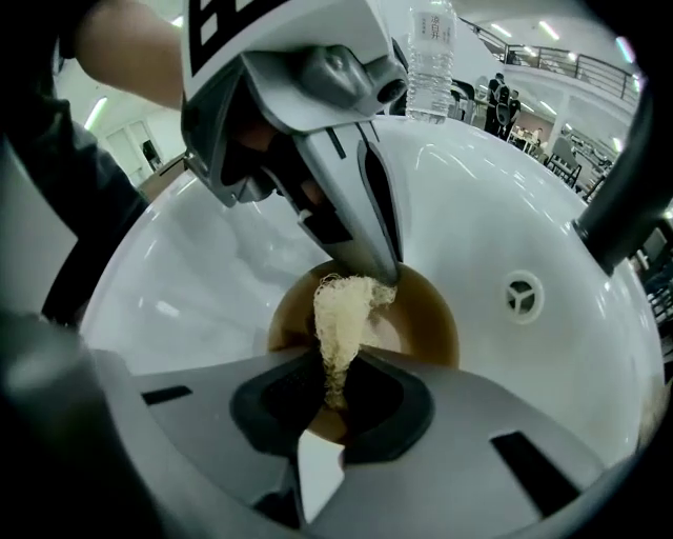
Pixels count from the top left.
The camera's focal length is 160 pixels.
Q: Next: pixel column 202, row 211 or pixel column 253, row 192, which is closer to the camera?
A: Pixel column 253, row 192
Q: What's the depth to pixel column 367, row 190 in cm? A rough figure will do.
A: 8 cm
Q: Estimate how far from the lens pixel column 325, row 244 is. Measure in cm. A rough figure will do.
A: 9 cm
Q: I need the actual distance from pixel column 385, row 252 to pixel column 202, row 211, not the on-screen one. Measure in cm. A rough figure will do.
A: 23 cm
Q: Using depth, how far is pixel column 325, row 244 from pixel column 253, row 192 in cm? A rough figure will do.
A: 6 cm
Q: So how far is pixel column 224, row 194 from pixel column 390, row 182 in cm? A rough figure will do.
A: 12 cm
